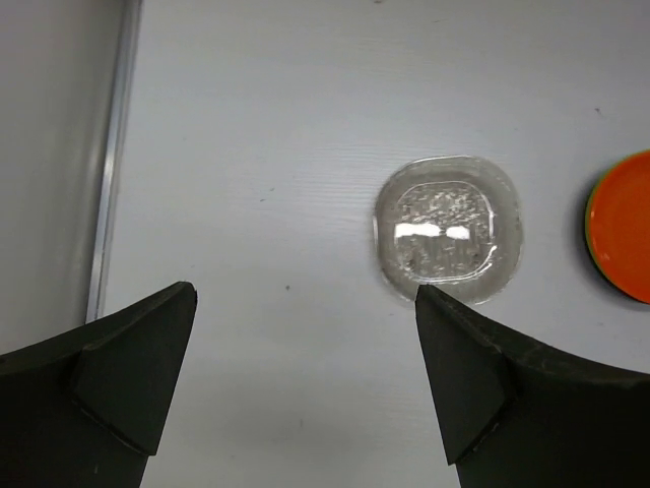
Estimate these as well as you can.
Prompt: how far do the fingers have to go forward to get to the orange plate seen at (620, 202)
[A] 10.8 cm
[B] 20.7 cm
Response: [B] 20.7 cm

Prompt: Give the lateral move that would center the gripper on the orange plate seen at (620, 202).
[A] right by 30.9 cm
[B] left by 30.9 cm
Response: [A] right by 30.9 cm

